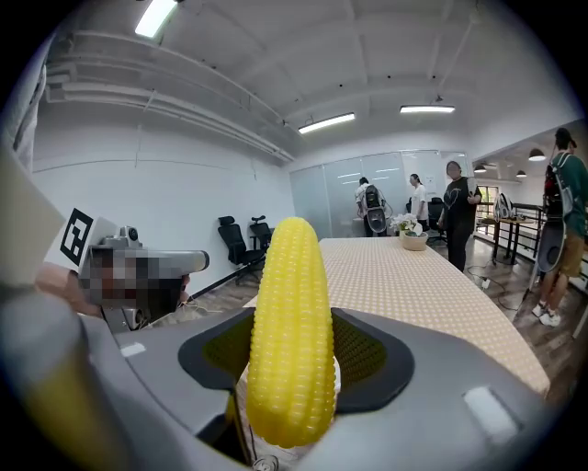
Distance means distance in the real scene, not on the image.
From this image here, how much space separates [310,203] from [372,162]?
83.83 inches

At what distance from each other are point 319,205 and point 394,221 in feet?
10.683

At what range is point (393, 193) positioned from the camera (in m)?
3.099

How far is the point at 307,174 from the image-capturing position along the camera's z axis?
157.17 inches

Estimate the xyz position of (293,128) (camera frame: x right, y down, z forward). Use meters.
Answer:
(-0.027, -2.346, 2.556)

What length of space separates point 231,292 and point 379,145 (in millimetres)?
4749

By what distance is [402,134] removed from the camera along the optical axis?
8.621 feet

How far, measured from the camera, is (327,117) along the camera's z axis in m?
3.041

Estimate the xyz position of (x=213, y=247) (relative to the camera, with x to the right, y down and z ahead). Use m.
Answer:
(-1.388, 0.190, 2.173)

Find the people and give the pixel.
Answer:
[457, 207]

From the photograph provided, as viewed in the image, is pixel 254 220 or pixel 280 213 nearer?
pixel 254 220

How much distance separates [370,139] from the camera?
9.961ft

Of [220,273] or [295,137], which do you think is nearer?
[220,273]

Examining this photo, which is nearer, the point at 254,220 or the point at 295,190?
the point at 254,220

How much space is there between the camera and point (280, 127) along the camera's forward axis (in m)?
3.178

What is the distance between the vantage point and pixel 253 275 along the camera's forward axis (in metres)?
2.528

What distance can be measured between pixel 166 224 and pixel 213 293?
49.10 inches

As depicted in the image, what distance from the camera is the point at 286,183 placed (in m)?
4.289
